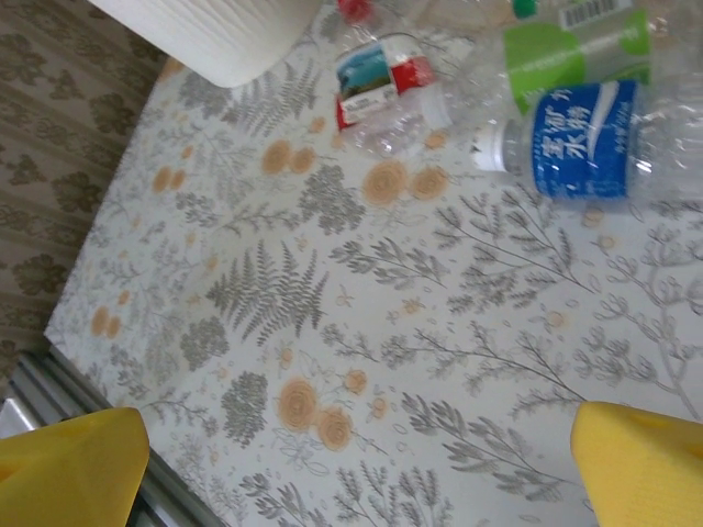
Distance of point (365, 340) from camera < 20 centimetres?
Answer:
no
